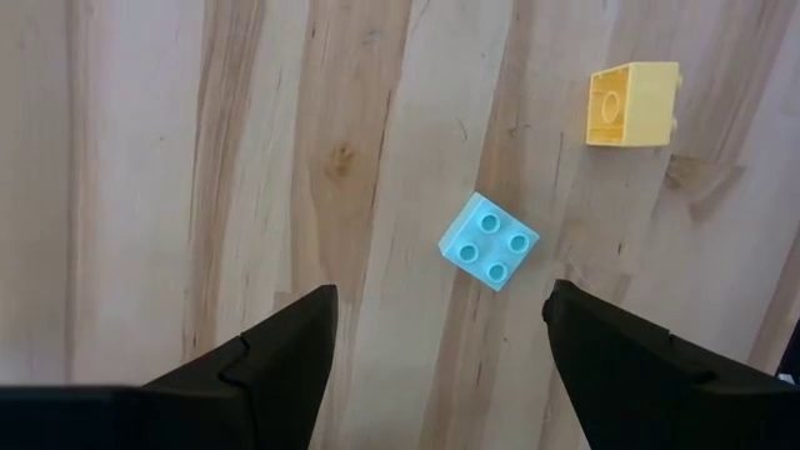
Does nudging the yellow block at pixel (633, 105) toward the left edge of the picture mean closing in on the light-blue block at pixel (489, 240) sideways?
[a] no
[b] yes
b
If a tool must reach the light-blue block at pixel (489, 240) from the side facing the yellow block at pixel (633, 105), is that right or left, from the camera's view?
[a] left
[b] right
b
